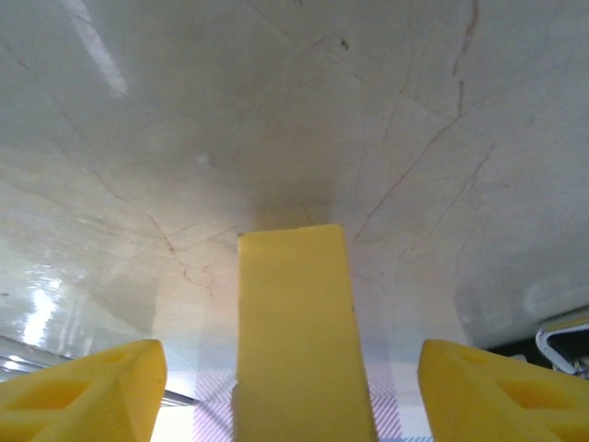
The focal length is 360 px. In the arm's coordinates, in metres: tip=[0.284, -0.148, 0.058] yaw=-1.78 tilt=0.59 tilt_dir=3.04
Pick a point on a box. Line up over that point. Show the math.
Box: pixel (300, 331)
Spot straight below the gripper: (292, 359)
Gap right in the image ≈ 0.002 m
Gap up in the image ≈ 0.005 m
Image right, in the arm's axes = (cos(yaw), sin(yaw)) = (cos(-1.78), sin(-1.78)) = (-0.208, -0.978)
Image up, in the arm's axes = (-sin(yaw), cos(yaw)) = (0.978, -0.208)
Move = gap right * image right + gap up * image up = 0.002 * (-0.208, -0.978) + 0.005 * (0.978, -0.208) = (0.004, -0.003) m
Goal = tip + move = (0.284, -0.148) + (0.004, -0.003) = (0.288, -0.151) m
Distance to move = sqrt(0.004^2 + (-0.003)^2) = 0.005 m
Lined up before the move (within 0.02 m)? 0.005 < 0.02, so yes
